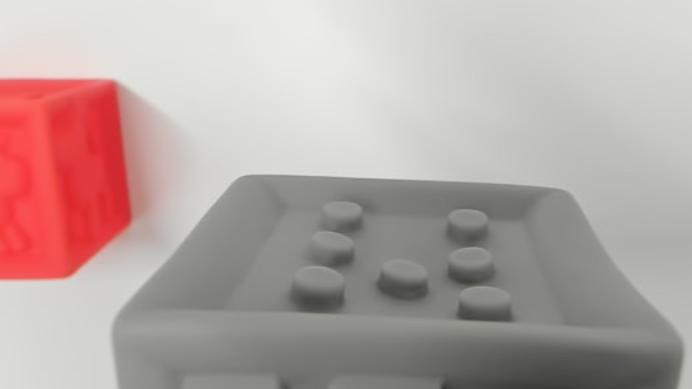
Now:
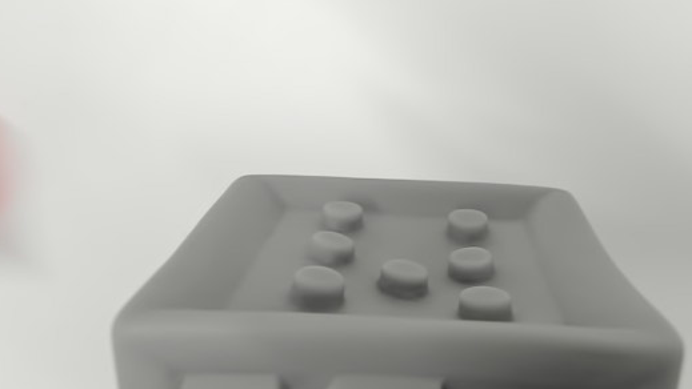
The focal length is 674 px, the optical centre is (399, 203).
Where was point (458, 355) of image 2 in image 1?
moved
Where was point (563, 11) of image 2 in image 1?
out of view
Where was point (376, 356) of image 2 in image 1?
moved
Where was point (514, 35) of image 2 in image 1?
[669, 46]
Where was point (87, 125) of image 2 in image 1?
[250, 126]
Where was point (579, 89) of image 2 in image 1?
out of view
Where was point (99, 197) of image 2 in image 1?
hidden
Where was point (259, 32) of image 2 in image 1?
[423, 39]
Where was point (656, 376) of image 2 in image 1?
on the gripper
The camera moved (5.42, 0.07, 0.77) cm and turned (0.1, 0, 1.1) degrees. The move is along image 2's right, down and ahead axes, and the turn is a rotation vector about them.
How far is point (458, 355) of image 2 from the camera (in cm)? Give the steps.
Match in image 1: it moved, so can't triangulate
Depth ~ 6.8 cm
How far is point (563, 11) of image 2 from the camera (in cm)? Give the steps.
Match in image 1: out of view, so can't triangulate
Depth ~ 22.7 cm
